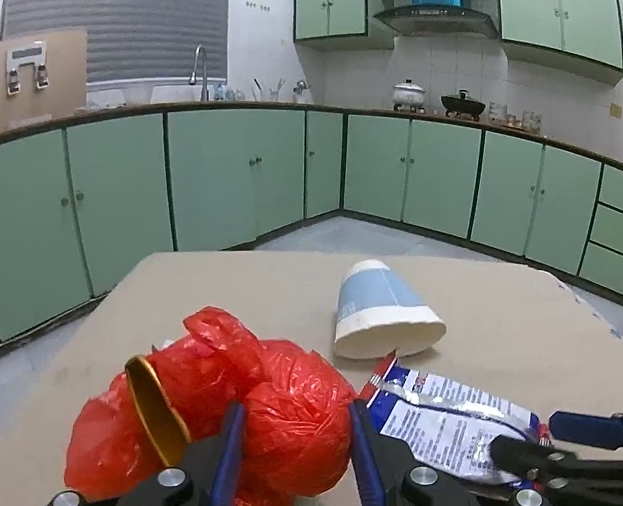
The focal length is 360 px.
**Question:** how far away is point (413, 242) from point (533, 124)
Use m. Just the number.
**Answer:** 1.06

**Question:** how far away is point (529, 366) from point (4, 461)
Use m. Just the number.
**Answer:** 0.39

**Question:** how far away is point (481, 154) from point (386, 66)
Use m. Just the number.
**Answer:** 1.18

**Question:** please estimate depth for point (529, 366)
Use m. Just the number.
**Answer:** 0.24

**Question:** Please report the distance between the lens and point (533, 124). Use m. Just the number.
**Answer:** 1.70

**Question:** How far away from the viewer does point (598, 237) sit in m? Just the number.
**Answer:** 1.52

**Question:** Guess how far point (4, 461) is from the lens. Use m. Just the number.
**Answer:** 0.13

